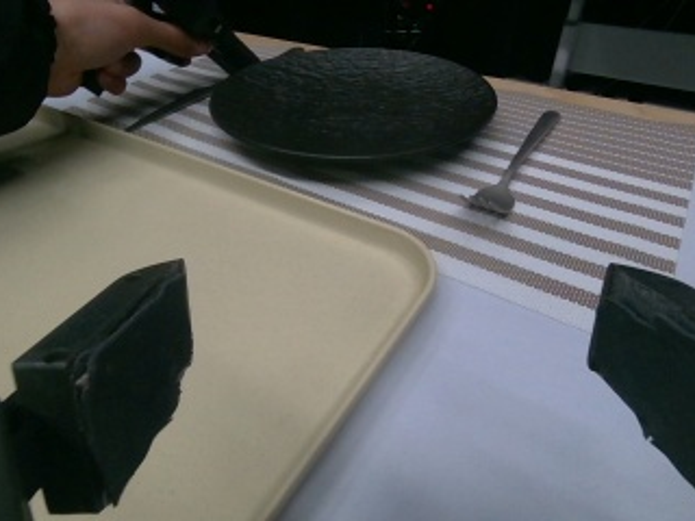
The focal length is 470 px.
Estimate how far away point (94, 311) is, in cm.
7.2
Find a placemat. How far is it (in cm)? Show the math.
Location: (602, 179)
Opposite edges: (137, 131), (681, 236)
Apparent span = sqrt((681 - 137)**2 + (236 - 131)**2) = 554 px
Physical span ~ 36.4 cm
Depth = focal length * physical span / apparent span = 470 * 36.4 / 554 = 30.9 cm
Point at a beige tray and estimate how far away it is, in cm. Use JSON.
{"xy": [98, 205], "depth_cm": 27.8}
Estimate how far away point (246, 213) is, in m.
0.267
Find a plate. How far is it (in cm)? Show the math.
Location: (335, 103)
Opposite edges: (211, 104), (496, 104)
Apparent span = 496 - 211 = 285 px
Physical span ~ 20.2 cm
Depth = focal length * physical span / apparent span = 470 * 20.2 / 285 = 33.3 cm
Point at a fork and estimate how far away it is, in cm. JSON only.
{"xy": [494, 200], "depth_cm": 26.6}
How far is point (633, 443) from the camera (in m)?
0.162
